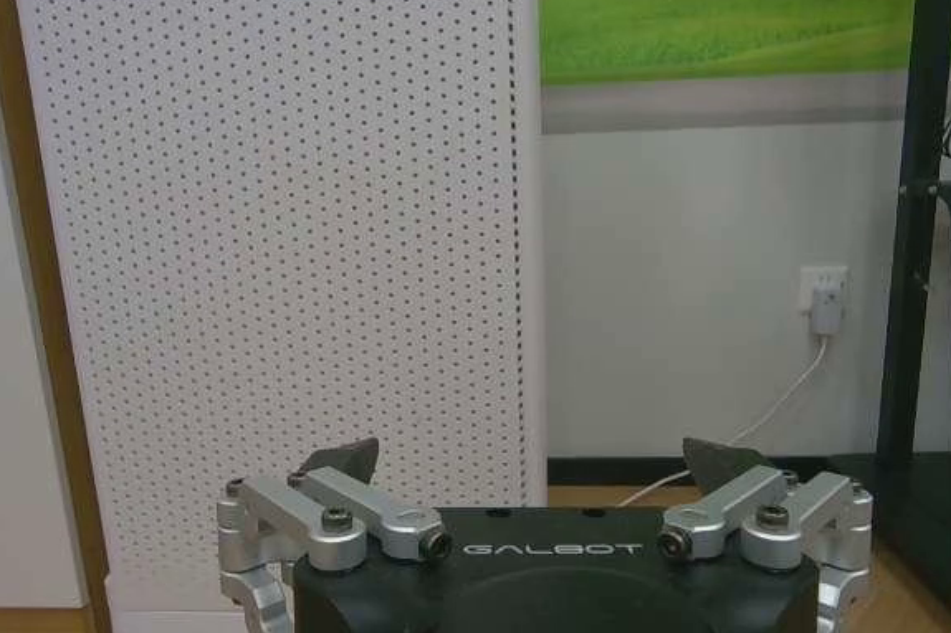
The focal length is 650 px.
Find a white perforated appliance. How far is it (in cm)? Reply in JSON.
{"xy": [285, 86], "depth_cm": 67.8}
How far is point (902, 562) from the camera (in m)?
1.01
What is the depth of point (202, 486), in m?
0.78
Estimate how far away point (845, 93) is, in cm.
112.4
